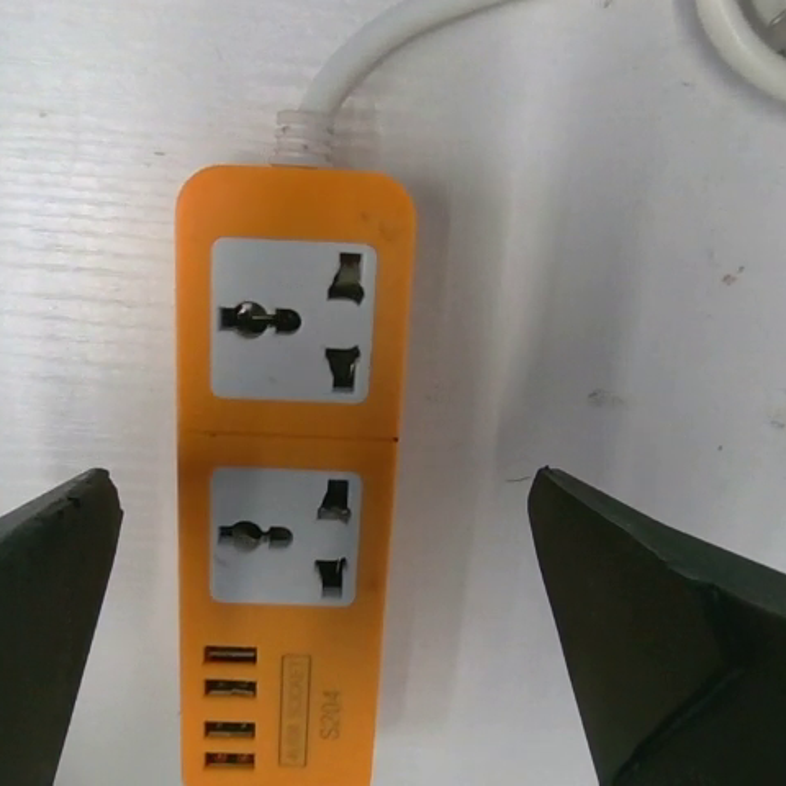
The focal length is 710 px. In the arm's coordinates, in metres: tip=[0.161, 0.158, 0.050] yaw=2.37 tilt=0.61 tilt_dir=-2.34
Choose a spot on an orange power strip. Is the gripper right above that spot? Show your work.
Orange power strip: pixel (293, 236)
Going straight down, the gripper lands at: (326, 472)
Gap right in the image: about -0.006 m
Gap up in the image: about 0.051 m
Image right, in the arm's axes = (cos(yaw), sin(yaw)) = (cos(2.37), sin(2.37)) = (-0.717, 0.697)
Image up, in the arm's axes = (-sin(yaw), cos(yaw)) = (-0.697, -0.717)
Move = gap right * image right + gap up * image up = -0.006 * (-0.717, 0.697) + 0.051 * (-0.697, -0.717) = (-0.031, -0.041) m
Goal = tip + move = (0.161, 0.158) + (-0.031, -0.041) = (0.130, 0.117) m
Distance to move = sqrt((-0.031)^2 + (-0.041)^2) = 0.051 m
Lined up (within 0.02 m)? 0.051 >= 0.02, so no
